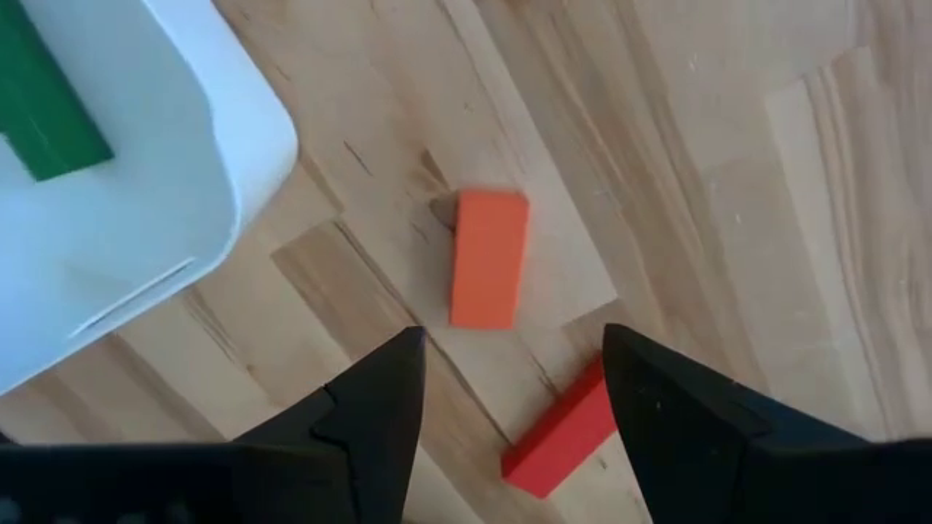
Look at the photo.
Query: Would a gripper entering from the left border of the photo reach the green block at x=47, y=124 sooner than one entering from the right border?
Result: yes
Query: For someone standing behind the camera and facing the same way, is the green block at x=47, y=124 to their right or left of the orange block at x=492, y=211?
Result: left
